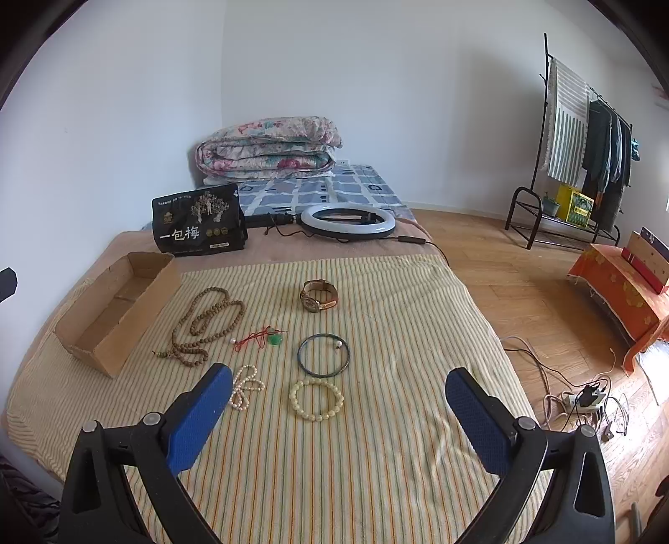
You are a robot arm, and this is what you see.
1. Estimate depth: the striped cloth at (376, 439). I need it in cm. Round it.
24 cm.
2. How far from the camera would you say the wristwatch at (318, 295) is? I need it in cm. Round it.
43 cm.
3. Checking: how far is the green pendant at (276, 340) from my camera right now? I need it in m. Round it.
0.35 m.
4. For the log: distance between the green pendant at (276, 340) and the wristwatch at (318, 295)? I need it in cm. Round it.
11 cm.
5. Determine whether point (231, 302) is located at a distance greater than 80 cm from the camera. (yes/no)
No.
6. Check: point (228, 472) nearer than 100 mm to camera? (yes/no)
No.
